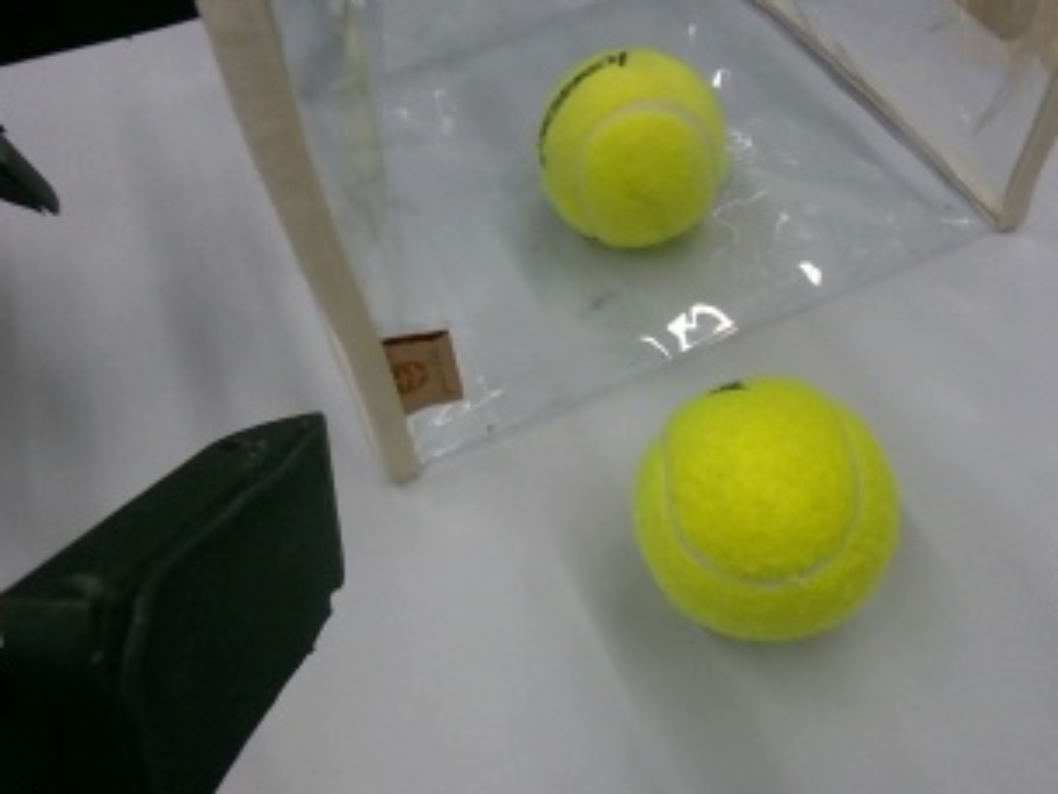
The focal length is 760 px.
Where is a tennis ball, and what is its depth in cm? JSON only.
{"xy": [767, 485], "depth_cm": 16.6}
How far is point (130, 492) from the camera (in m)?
0.237
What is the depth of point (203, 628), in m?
0.062
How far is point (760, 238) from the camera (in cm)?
28.9
